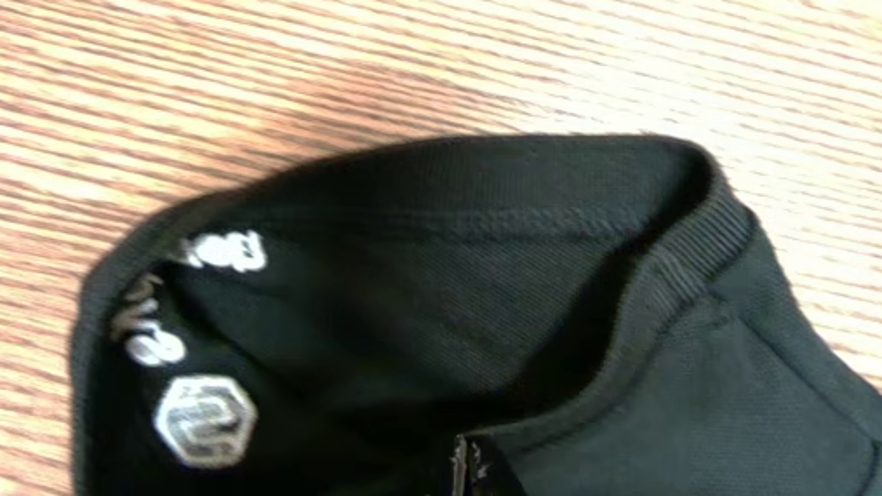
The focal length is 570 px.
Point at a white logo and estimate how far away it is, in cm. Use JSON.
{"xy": [207, 409], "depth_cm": 11.5}
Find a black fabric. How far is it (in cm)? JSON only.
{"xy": [521, 288], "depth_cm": 12.1}
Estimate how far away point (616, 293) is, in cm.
12.3
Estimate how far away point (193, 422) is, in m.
0.114
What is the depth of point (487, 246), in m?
0.120
